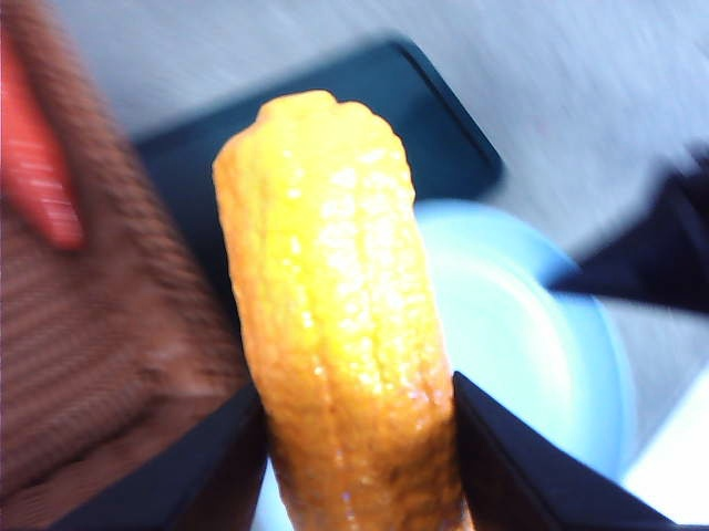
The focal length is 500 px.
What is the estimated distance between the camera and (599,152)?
0.48m

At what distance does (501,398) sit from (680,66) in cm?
48.2

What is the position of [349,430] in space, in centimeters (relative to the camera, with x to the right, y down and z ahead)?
(-0.2, 3.0, 9.1)

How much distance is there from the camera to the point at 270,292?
9.1 centimetres

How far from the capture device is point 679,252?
0.23m

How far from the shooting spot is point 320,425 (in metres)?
0.09

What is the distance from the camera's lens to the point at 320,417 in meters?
0.09

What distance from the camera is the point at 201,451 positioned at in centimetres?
8.6

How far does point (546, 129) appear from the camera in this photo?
470 millimetres

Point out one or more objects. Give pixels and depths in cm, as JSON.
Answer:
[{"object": "corn", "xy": [337, 309], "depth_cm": 9.0}, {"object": "basket", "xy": [100, 366], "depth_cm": 28.1}]

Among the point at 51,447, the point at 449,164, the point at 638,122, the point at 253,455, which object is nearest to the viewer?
the point at 253,455

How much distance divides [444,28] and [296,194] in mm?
445

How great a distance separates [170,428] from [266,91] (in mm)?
254

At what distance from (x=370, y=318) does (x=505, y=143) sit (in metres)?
0.40

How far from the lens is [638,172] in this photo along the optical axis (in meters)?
0.49

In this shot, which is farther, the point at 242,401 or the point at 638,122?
the point at 638,122

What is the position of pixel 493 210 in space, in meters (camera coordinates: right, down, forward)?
(0.109, -0.046, 0.421)

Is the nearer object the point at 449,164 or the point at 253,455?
the point at 253,455
